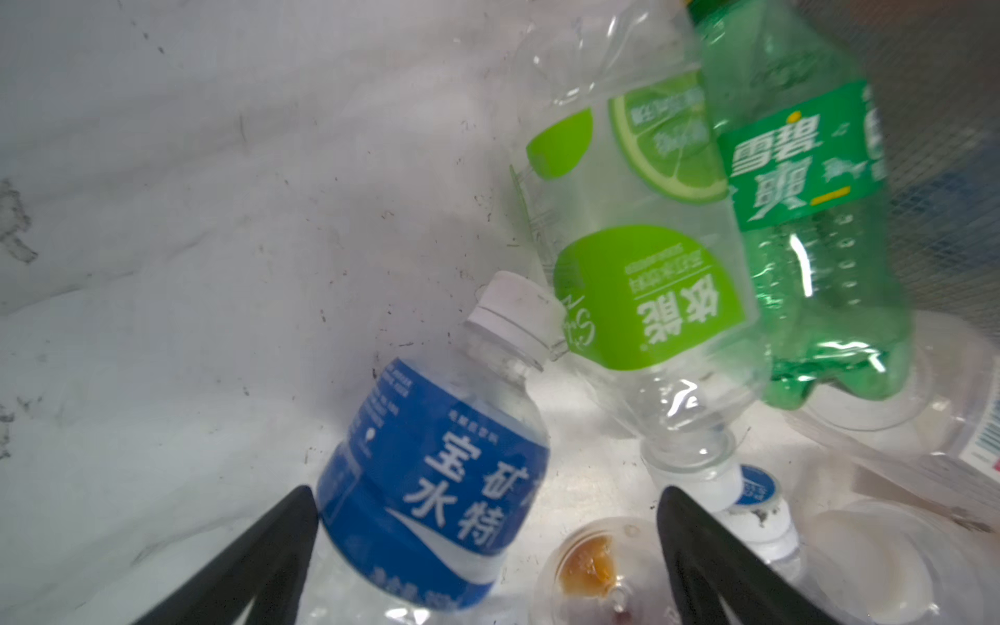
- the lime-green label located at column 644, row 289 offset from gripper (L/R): 4.6 cm right
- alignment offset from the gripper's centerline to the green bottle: 9.3 cm right, 8.9 cm up
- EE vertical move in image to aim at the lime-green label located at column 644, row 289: up
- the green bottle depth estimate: 10.6 cm
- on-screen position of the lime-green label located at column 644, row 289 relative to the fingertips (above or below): above
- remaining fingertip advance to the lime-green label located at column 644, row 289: 3.2 cm
